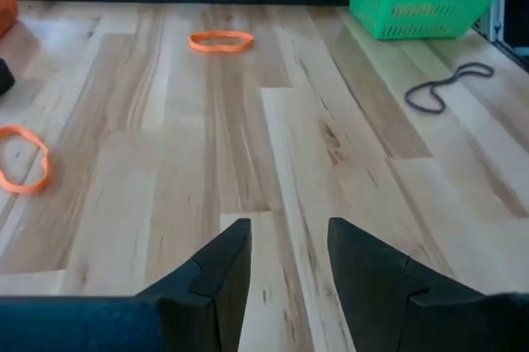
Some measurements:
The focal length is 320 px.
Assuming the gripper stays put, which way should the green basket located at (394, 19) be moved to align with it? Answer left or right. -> left
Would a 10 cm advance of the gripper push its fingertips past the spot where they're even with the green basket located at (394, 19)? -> nope
